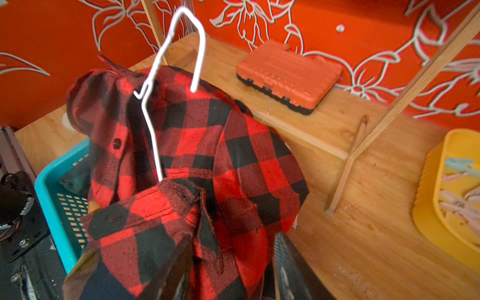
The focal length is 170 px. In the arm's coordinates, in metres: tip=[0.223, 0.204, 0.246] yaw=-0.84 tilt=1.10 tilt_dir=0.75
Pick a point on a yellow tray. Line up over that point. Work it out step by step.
Yellow tray: at (425, 207)
Going straight down, the gripper lands at: (239, 255)
Gap right in the picture ≈ 0.318 m
Gap up in the picture ≈ 0.079 m
Picture right, in the arm's axes = (cos(yaw), sin(yaw)) = (cos(-0.84), sin(-0.84)) = (0.667, -0.745)
Picture up, in the arm's axes = (-sin(yaw), cos(yaw)) = (0.745, 0.667)
Move = gap right × picture right + gap up × picture up = 0.318 × (0.667, -0.745) + 0.079 × (0.745, 0.667) = (0.271, -0.184) m
Target = tip + move = (0.223, 0.204) + (0.271, -0.184) = (0.494, 0.020) m
Length of the move = √(0.271² + (-0.184)²) = 0.328 m
Lined up to begin with (within 0.02 m)? 0.328 ≥ 0.02, so no
